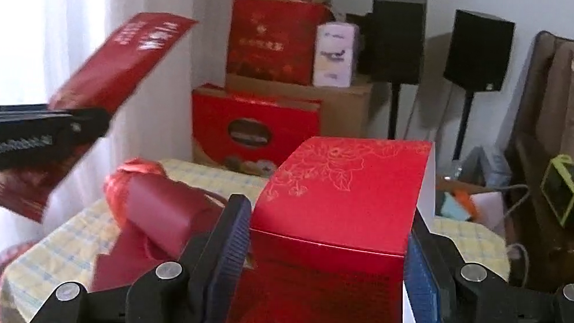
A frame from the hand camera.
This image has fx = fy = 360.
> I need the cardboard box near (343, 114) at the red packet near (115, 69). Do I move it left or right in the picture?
left
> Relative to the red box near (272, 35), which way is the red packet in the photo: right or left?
left
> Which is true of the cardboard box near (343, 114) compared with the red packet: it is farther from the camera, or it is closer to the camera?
farther
